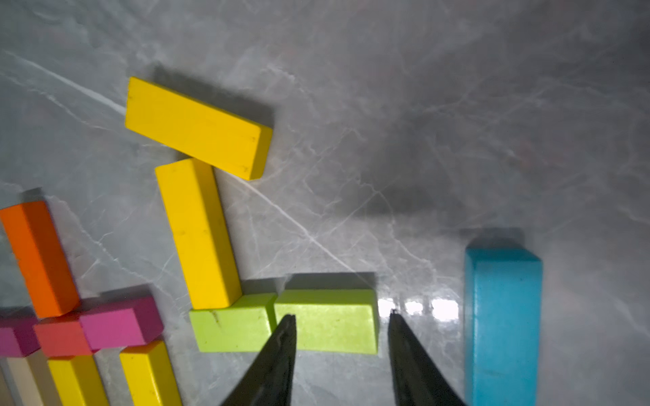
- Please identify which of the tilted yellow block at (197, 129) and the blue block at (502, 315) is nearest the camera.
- the blue block
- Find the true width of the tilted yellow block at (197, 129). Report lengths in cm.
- 3.1 centimeters
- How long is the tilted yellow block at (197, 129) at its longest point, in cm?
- 9.4 centimeters
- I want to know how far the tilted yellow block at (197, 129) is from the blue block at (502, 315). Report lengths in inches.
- 7.4 inches
